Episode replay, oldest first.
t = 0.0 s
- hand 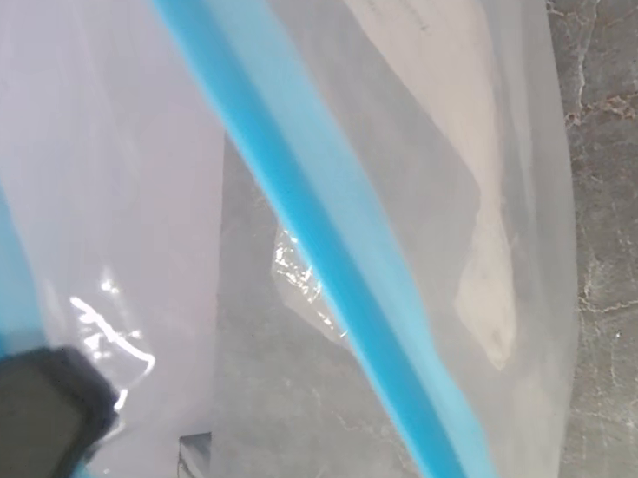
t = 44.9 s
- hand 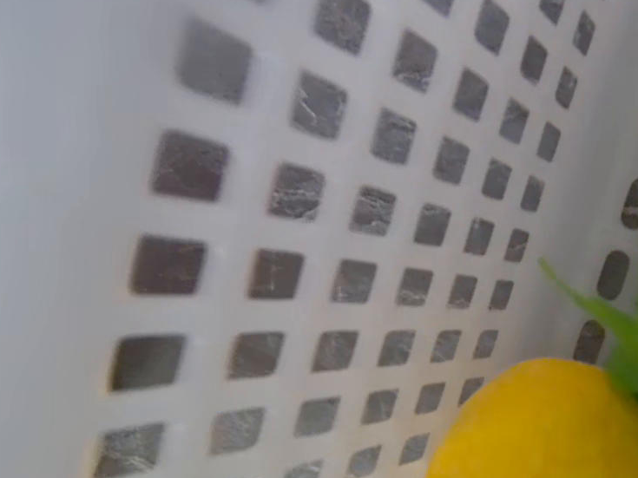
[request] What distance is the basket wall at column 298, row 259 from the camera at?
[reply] around 8.4 cm
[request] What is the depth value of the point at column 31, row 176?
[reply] around 6.4 cm
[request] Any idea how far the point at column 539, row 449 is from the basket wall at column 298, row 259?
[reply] around 4.4 cm
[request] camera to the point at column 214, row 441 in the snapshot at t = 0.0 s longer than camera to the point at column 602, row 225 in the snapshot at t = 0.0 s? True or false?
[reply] true
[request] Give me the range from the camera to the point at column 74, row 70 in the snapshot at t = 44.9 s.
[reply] around 6.3 cm
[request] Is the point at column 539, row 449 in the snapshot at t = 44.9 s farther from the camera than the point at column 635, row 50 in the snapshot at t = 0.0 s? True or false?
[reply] false
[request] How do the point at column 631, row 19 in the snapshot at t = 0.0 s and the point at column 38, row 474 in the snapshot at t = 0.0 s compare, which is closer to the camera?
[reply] the point at column 38, row 474 in the snapshot at t = 0.0 s
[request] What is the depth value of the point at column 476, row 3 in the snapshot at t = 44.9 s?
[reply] around 8.8 cm
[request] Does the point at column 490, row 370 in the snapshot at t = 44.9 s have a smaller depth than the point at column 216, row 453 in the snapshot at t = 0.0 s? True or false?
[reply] true
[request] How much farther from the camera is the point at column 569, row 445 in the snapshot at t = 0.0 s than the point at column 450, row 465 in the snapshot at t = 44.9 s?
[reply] 10.1 cm
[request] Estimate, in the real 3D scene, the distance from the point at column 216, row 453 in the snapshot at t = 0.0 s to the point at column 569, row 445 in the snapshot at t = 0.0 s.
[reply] around 41.3 cm
